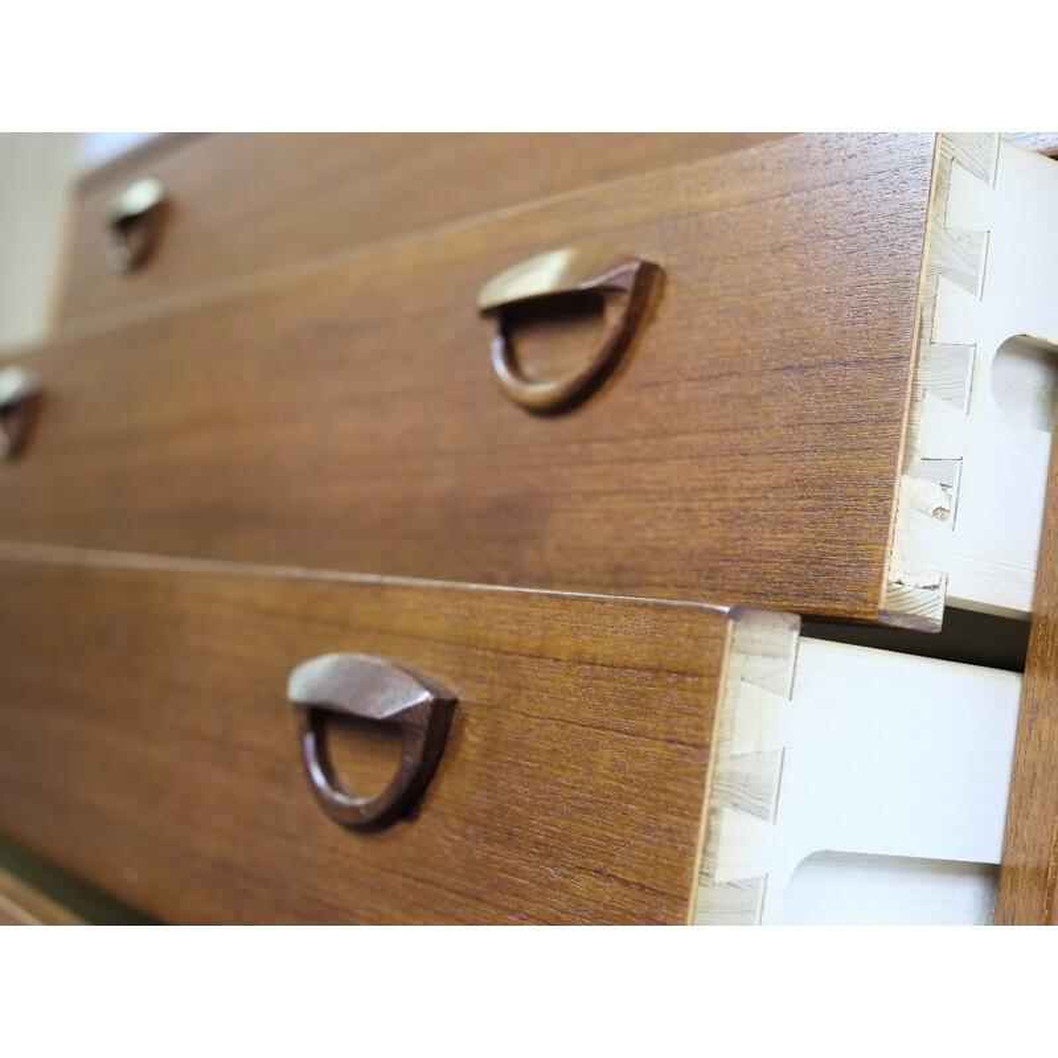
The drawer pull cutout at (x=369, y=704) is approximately 50 mm in width.
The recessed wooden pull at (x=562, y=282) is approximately 55 mm in width.
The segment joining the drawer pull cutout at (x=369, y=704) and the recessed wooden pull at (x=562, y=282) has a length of 139 mm.
